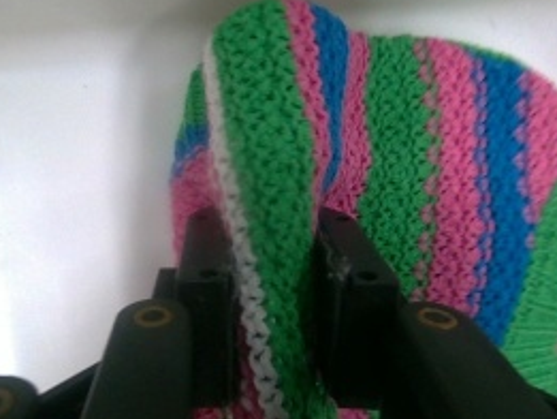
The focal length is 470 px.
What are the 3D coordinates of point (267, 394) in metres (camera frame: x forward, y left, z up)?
(0.077, 0.002, -0.031)

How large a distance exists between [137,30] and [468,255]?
90mm

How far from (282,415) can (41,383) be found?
67mm

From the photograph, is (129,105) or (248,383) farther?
(129,105)

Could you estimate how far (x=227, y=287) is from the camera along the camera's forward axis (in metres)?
0.073

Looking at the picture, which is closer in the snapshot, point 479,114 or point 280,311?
point 280,311

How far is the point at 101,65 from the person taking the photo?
0.109m

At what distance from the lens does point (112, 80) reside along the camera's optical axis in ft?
0.362

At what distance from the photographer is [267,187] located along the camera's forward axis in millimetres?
82

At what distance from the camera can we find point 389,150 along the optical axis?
101mm

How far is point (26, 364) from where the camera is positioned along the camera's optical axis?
4.15 inches

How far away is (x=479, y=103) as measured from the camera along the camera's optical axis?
0.343 ft

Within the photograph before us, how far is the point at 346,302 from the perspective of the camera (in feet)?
0.244

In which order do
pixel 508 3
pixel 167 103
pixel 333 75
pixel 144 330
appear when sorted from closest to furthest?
pixel 144 330, pixel 333 75, pixel 167 103, pixel 508 3

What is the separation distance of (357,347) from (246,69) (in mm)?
52

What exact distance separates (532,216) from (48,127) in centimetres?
11.2

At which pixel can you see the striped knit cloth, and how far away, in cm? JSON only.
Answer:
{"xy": [272, 182], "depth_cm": 8.2}

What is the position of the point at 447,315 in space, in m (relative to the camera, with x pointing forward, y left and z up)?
(0.073, -0.025, -0.016)
